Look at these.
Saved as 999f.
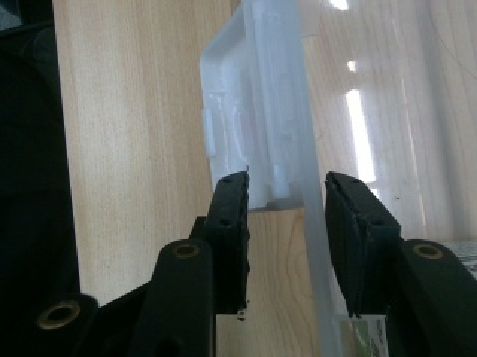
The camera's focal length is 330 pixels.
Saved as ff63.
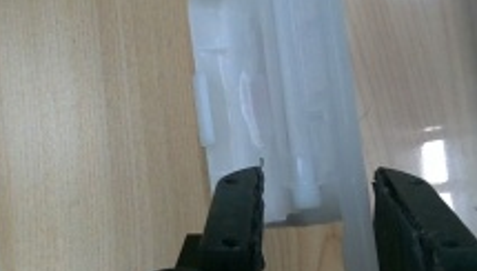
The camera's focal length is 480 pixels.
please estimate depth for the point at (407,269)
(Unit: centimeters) 7.9 centimeters.
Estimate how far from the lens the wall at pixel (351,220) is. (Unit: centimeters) 8.7 centimeters.
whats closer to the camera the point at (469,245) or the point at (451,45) The point at (469,245).
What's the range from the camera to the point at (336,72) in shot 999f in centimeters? 17.8 centimeters.
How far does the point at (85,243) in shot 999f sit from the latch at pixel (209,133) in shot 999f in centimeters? 11.4 centimeters.
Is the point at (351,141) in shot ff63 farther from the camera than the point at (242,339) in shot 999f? No.
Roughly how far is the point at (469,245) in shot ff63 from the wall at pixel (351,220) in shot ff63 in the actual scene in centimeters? 2.3 centimeters.
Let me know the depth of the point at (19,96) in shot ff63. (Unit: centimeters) 20.1 centimeters.
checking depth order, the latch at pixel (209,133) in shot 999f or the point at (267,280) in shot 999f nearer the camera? The latch at pixel (209,133) in shot 999f.
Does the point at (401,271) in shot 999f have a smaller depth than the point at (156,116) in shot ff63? Yes.
